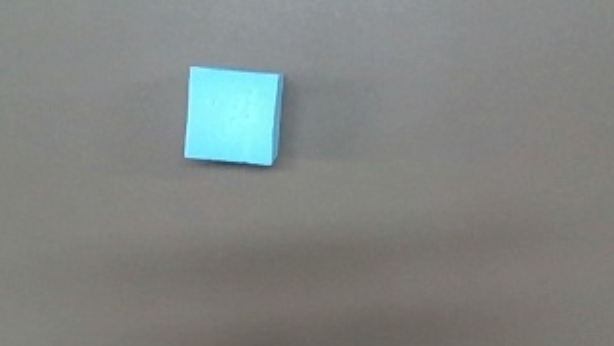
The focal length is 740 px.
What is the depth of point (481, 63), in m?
0.540
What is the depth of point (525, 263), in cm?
56.8
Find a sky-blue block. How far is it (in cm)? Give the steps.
Position in the image: (234, 111)
Edges: (230, 163), (236, 72)
Size in pixels = sqrt((236 - 230)^2 + (163 - 72)^2) = 91 px
True size: about 6.1 cm
Distance = focal length * true size / size in pixels = 740 * 6.1 / 91 = 49.6 cm
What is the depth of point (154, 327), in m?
0.576
